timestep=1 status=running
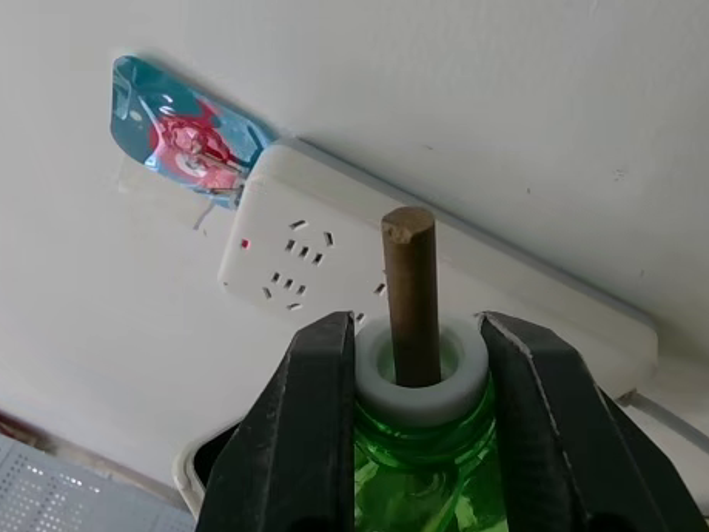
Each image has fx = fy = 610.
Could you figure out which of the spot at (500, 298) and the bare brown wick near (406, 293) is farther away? The spot at (500, 298)
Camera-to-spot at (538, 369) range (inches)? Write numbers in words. Three inches
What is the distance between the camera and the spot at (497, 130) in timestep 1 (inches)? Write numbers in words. Nine inches
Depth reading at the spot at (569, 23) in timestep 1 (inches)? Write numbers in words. Seven inches
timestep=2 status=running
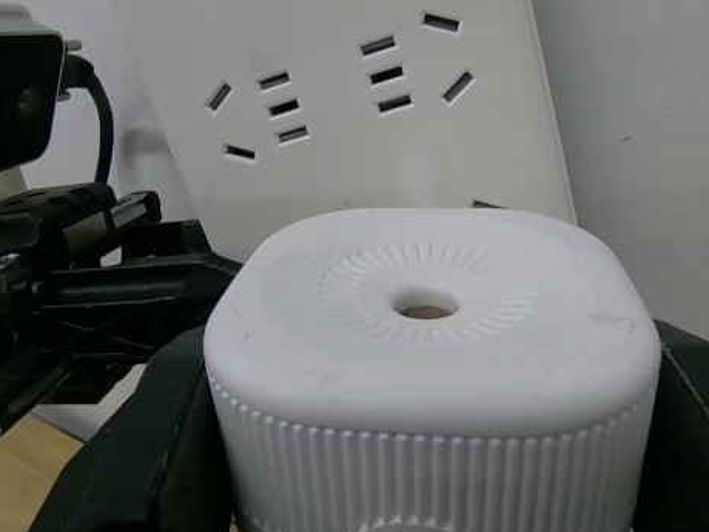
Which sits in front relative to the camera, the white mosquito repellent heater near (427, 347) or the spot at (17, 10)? The white mosquito repellent heater near (427, 347)
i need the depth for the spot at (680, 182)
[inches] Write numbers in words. Six inches
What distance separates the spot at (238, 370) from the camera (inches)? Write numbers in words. Three inches
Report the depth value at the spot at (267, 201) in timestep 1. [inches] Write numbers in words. Ten inches
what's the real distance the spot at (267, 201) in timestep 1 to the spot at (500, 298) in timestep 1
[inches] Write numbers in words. Four inches
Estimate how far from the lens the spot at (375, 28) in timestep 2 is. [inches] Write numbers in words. Five inches
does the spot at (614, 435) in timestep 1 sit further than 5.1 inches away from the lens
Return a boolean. False
